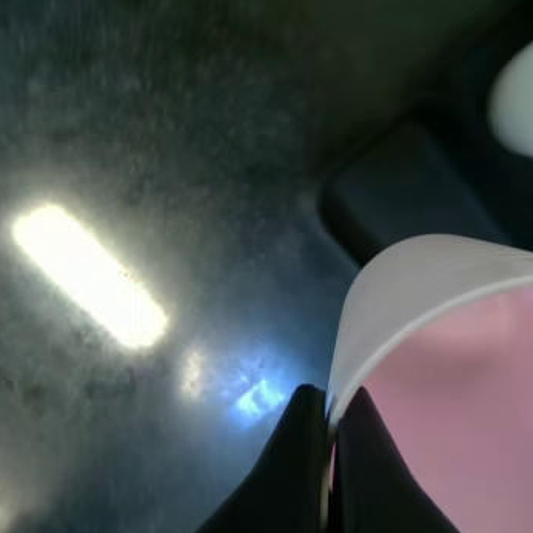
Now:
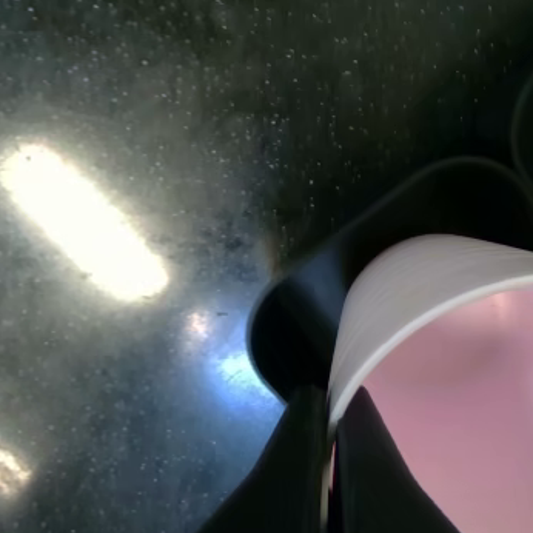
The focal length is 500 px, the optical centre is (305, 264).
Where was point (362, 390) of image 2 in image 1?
on the gripper
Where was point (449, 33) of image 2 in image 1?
[409, 37]
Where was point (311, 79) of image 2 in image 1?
[329, 67]
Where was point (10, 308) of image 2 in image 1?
[145, 219]
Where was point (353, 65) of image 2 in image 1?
[354, 58]
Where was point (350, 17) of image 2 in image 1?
[350, 30]
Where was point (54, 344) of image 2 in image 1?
[172, 242]
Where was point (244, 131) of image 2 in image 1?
[290, 101]
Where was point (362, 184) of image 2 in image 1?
[364, 131]
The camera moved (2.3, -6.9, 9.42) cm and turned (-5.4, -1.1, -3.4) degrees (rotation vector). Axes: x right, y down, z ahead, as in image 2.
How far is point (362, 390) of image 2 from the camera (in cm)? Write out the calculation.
Match in image 1: it moves with the camera, so can't triangulate
Estimated depth ≈ 9.6 cm
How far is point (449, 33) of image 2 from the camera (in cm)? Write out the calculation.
Match in image 1: (409, 37)
Lens distortion: small
Corrected for the turn = (409, 37) rotated by (5.4, 1.1, 3.4) degrees = (440, -16)
Disparity in y = -16 - 33 = -49 px
Pixels from centre = -16 - 264 = -280 px
Depth = (focal length * move down - pixels from centre * move ahead) / disparity = (500 * (-6.9) - (-280) * 9.42) / (-49) = (-3450 - (-2637.6)) / (-49) = -812.4 / (-49) = 16.6 cm
